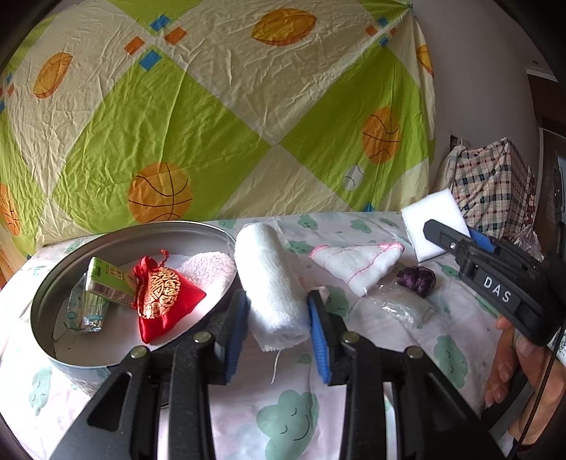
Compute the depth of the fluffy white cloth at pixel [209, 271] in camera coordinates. It's roughly 0.242 m from the lens.
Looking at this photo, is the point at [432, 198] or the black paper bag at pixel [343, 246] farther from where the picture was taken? I can't find the black paper bag in this picture.
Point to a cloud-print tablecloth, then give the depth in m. [290, 418], 0.124 m
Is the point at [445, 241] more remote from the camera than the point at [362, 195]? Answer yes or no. No.
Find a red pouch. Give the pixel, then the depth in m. [163, 297], 0.190 m
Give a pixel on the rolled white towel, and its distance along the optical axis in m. [271, 276], 0.115 m
